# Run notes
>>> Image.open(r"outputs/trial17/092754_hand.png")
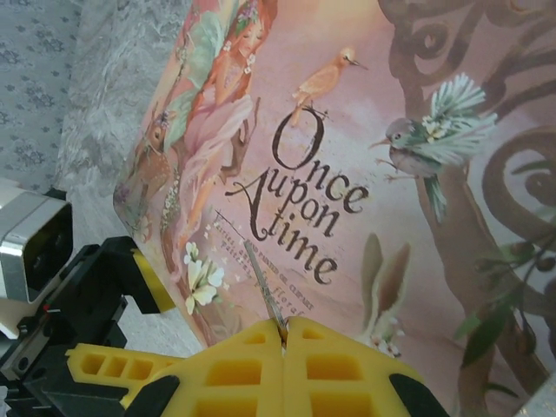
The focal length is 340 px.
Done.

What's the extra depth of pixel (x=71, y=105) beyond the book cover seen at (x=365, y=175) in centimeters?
49.4 centimetres

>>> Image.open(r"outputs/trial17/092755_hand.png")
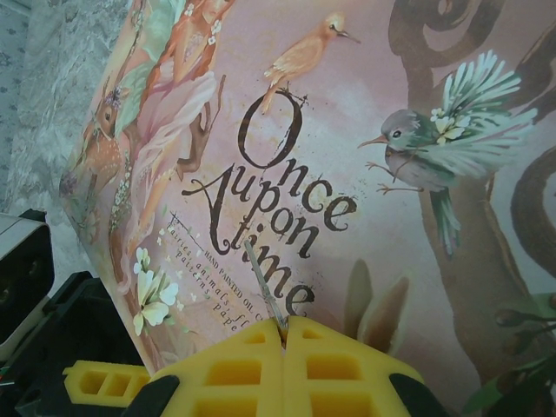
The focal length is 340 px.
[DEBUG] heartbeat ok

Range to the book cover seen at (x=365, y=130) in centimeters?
9.3 centimetres

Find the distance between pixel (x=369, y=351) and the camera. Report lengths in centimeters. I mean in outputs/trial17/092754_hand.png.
7.2 centimetres

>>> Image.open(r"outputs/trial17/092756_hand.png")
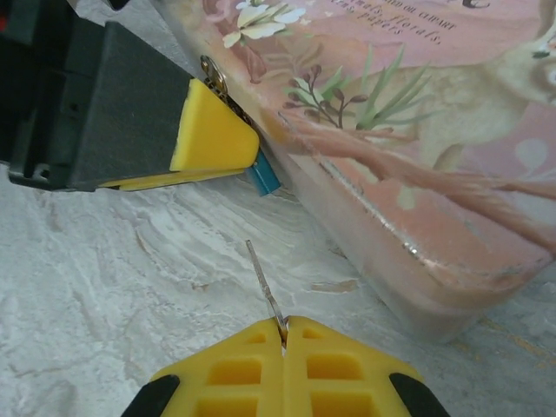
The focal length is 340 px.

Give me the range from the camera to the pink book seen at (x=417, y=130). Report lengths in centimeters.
9.1 centimetres

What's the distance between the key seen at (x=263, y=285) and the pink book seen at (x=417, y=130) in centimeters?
12.4 centimetres

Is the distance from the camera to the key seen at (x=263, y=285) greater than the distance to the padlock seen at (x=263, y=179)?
Yes

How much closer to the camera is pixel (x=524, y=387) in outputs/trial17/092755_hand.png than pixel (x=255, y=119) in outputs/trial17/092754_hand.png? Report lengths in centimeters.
9.6 centimetres

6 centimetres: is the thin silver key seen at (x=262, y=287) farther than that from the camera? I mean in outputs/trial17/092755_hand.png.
Yes

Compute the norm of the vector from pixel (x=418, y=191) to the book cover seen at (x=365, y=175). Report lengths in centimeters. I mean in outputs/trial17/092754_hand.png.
2.0 centimetres

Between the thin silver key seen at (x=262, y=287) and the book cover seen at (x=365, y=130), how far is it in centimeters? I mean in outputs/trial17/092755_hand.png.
5.6 centimetres

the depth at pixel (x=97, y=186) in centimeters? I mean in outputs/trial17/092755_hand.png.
18.4 centimetres

